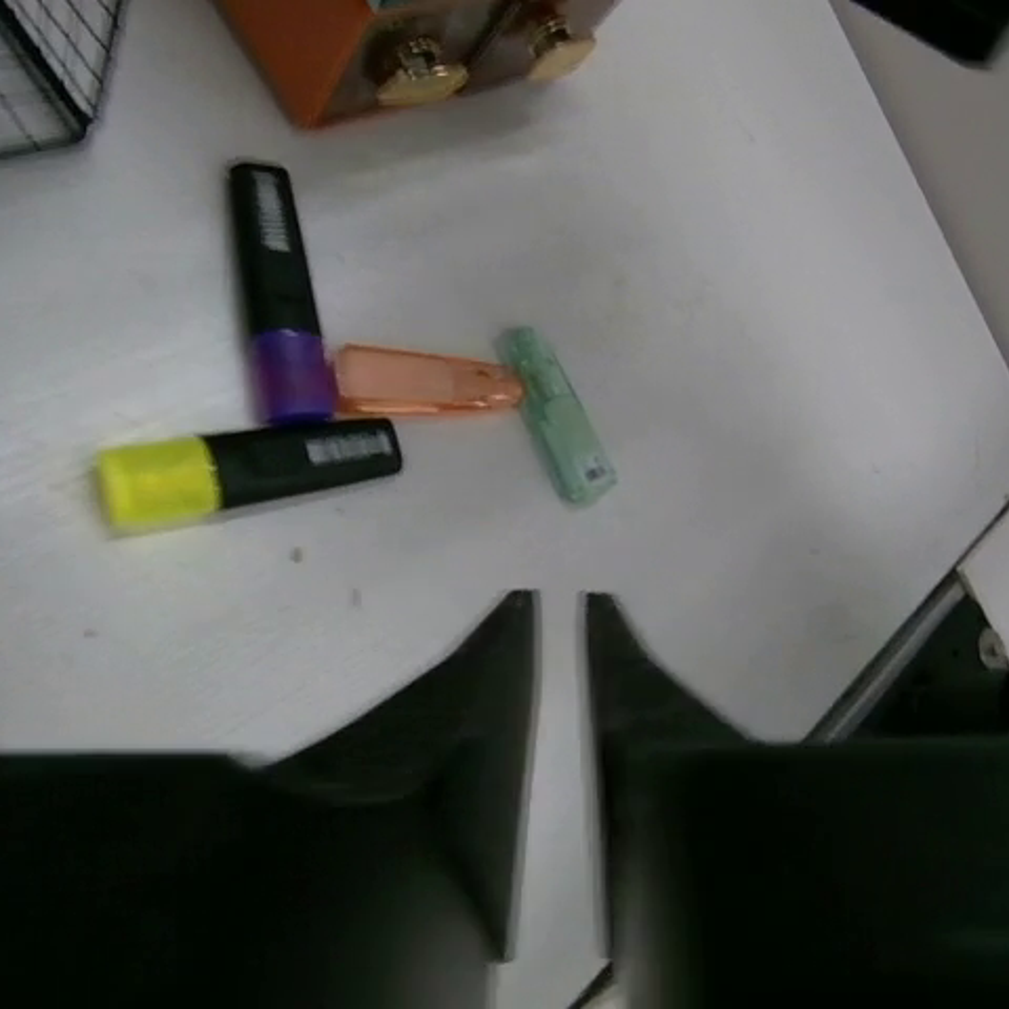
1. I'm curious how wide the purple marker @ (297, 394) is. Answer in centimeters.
~2.5 cm.
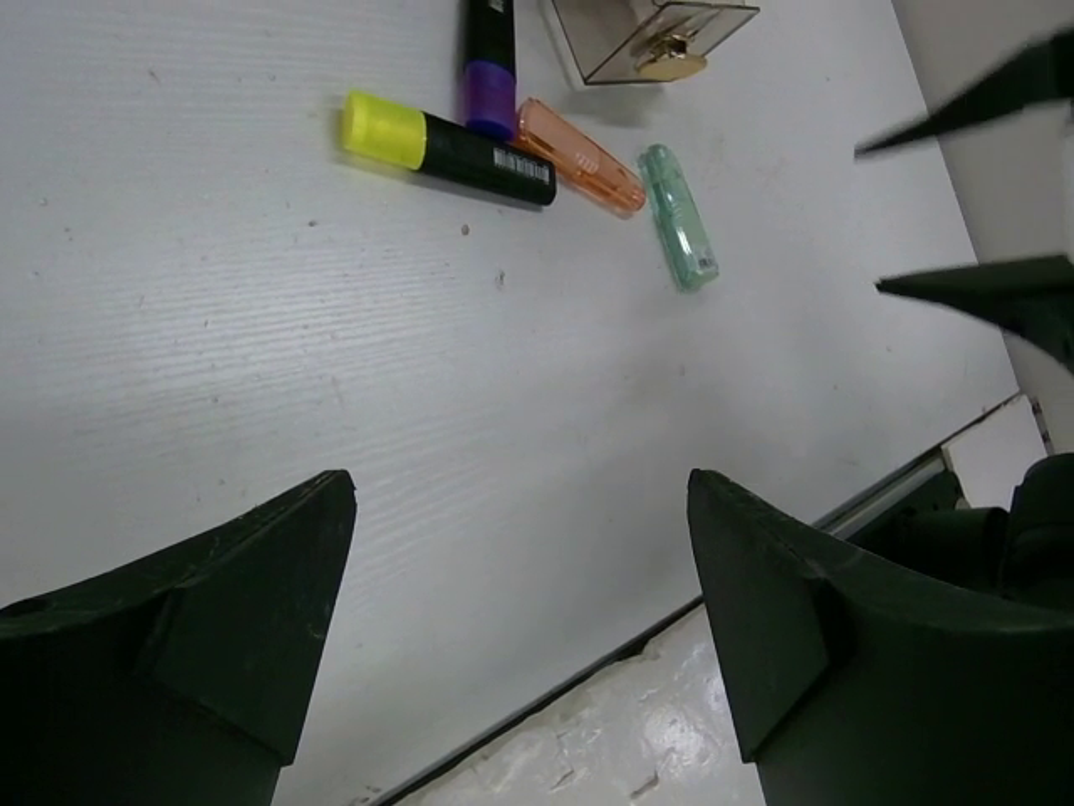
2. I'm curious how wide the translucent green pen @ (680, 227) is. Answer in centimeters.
~2.5 cm.
